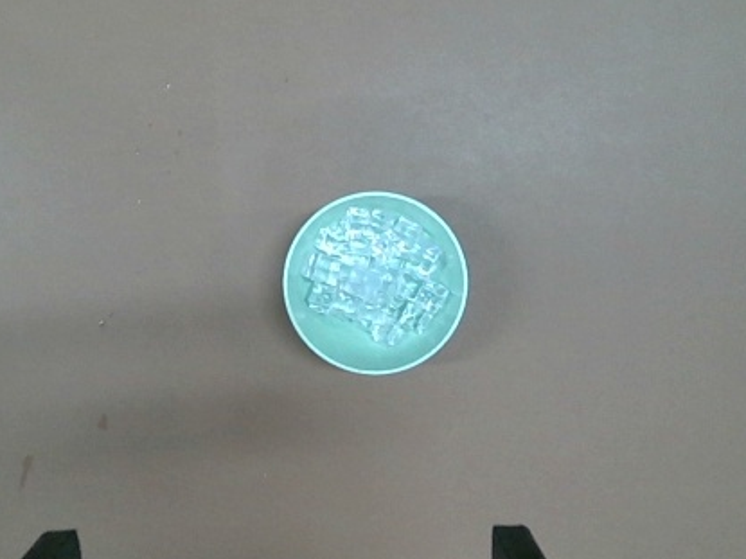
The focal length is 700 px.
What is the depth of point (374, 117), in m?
0.544
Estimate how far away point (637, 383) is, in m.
0.558
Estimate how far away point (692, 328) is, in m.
0.550
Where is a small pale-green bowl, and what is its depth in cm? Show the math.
Position in the image: (295, 286)
Endpoints: (283, 283), (468, 283)
Apparent size = 468 - 283 = 185 px
Physical size ≈ 13.8 cm
Depth = focal length * physical size / apparent size = 700 * 13.8 / 185 = 52.2 cm
